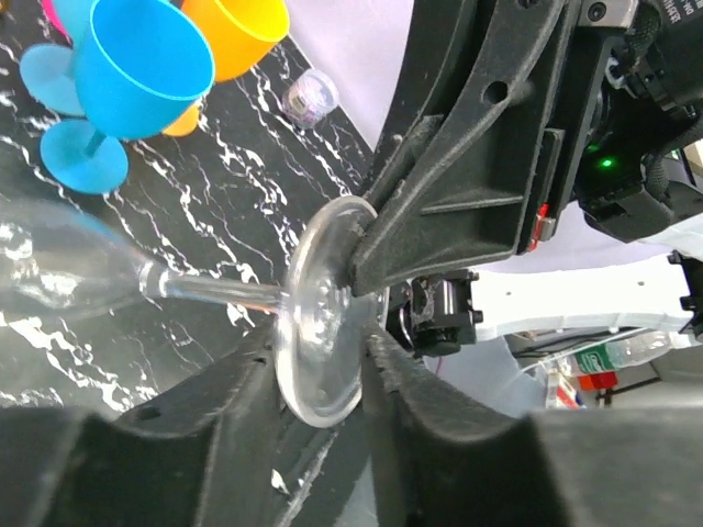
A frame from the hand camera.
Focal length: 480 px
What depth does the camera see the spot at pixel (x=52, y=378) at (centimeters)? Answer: approx. 34.7 cm
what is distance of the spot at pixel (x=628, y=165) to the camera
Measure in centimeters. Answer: approx. 26.1 cm
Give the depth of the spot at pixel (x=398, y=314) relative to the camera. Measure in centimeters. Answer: approx. 56.0 cm
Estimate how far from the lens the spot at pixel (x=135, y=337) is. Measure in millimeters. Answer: approx. 400 mm
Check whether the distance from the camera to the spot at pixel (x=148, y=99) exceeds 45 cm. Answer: no
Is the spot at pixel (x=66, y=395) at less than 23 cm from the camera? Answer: no
